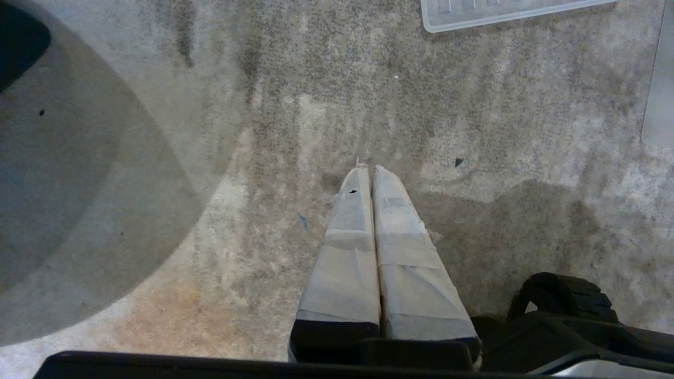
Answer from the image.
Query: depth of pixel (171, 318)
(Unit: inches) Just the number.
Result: 22
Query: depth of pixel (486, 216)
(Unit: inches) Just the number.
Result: 21
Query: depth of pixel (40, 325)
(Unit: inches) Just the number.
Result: 23
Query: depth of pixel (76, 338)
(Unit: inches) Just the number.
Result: 23
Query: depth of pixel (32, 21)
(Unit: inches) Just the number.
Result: 18
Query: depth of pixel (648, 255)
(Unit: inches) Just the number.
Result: 21
